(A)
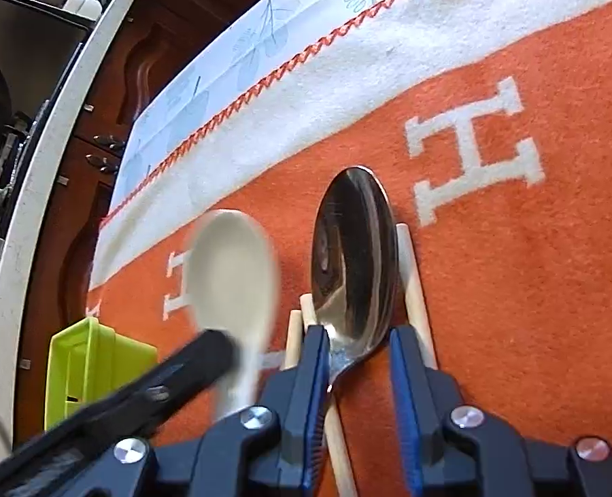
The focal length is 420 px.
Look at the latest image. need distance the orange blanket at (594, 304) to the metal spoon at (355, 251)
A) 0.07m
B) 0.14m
A
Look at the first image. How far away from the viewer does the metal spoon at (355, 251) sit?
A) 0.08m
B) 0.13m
B
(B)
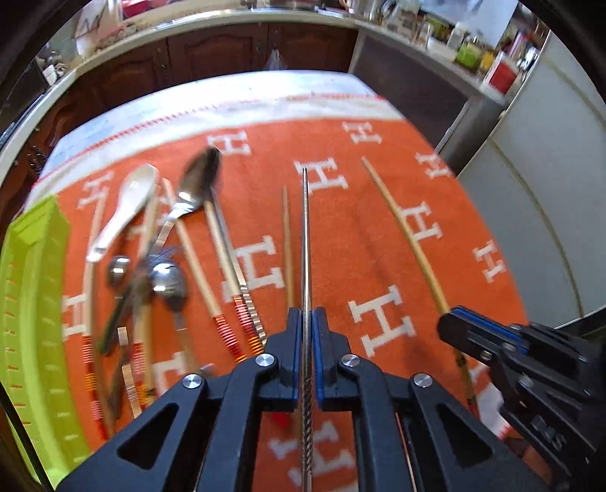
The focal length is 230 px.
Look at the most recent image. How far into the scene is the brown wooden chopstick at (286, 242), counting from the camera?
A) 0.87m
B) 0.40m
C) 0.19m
C
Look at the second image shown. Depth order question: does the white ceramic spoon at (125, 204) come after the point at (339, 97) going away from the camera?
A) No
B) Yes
A
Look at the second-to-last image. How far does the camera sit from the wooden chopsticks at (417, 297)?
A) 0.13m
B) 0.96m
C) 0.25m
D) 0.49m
A
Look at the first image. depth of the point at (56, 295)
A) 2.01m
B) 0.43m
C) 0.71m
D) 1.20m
B
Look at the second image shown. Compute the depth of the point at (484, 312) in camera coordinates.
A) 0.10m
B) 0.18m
B
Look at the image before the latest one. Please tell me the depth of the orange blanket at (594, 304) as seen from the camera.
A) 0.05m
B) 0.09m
B
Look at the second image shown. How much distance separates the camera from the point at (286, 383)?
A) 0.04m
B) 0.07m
B
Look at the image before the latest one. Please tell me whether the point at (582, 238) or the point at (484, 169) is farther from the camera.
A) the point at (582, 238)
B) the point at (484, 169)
B
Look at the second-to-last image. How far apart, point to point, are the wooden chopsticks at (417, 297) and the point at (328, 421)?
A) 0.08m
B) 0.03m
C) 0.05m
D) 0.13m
C
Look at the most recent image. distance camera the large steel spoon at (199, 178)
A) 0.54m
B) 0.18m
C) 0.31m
B
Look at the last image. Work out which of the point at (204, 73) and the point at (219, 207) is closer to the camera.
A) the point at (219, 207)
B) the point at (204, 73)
A
